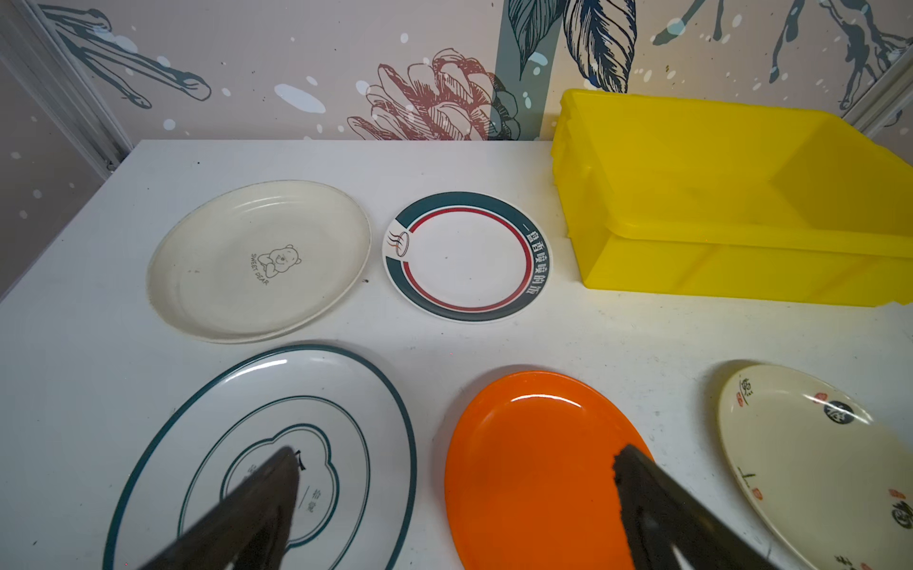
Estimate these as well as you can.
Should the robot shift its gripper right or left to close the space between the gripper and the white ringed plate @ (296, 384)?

left

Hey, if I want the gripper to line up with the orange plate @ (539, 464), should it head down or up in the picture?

down

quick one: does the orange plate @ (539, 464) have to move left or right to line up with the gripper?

left

